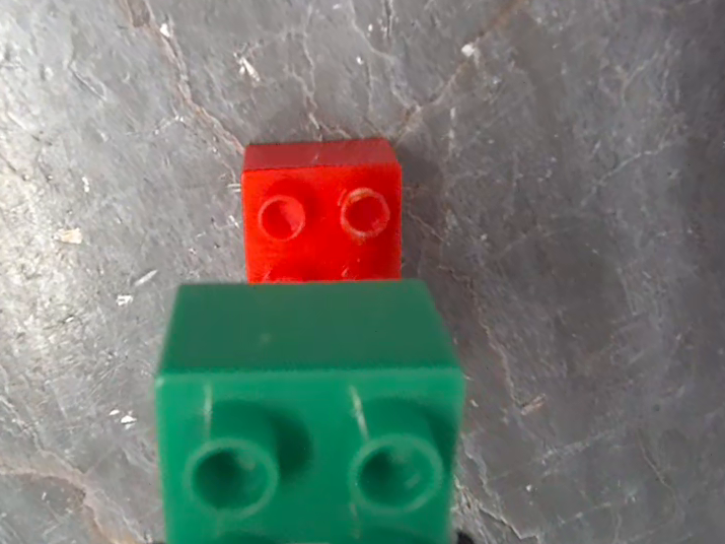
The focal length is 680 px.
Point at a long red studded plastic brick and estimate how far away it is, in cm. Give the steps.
Position in the image: (321, 192)
Edge pixels: (245, 213), (400, 208)
Span in pixels = sqrt((400 - 245)^2 + (213 - 208)^2) = 155 px
Actual span ≈ 3.1 cm
Depth = focal length * actual span / span in pixels = 680 * 3.1 / 155 = 13.6 cm
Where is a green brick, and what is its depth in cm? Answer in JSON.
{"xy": [308, 378], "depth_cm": 6.8}
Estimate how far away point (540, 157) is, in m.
0.151
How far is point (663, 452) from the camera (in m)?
0.177
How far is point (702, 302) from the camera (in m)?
0.163
